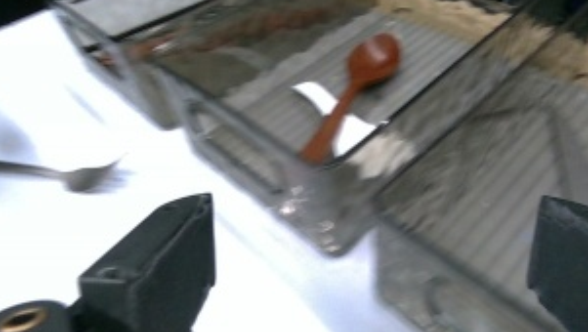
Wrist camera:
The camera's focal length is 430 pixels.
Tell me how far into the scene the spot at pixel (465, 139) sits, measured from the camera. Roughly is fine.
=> ~209 mm
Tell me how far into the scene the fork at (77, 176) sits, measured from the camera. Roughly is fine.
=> ~315 mm
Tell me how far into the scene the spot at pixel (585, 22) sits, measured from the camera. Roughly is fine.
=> ~264 mm
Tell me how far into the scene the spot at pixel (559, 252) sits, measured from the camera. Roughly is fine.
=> ~81 mm
